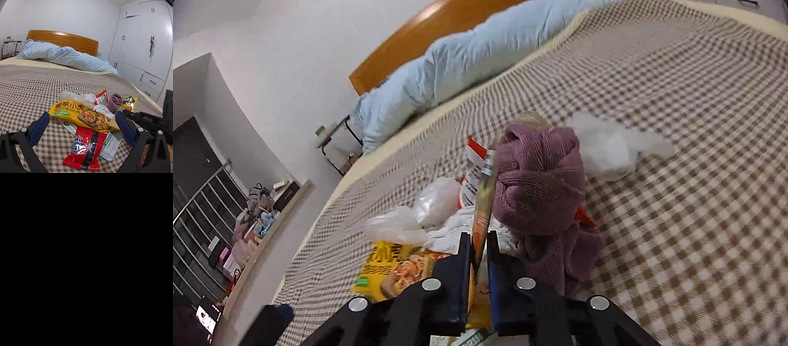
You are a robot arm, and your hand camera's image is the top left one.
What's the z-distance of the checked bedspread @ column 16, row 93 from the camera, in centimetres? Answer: Somewhere near 23.5 centimetres.
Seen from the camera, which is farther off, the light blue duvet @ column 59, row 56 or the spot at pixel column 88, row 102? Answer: It's the light blue duvet @ column 59, row 56.
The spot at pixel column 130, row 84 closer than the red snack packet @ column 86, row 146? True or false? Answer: False
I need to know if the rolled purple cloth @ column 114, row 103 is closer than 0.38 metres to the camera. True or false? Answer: True
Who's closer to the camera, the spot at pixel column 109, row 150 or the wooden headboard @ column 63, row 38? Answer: The spot at pixel column 109, row 150, it seems.
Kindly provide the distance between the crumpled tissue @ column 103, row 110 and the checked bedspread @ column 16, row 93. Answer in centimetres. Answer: Roughly 33.1 centimetres.
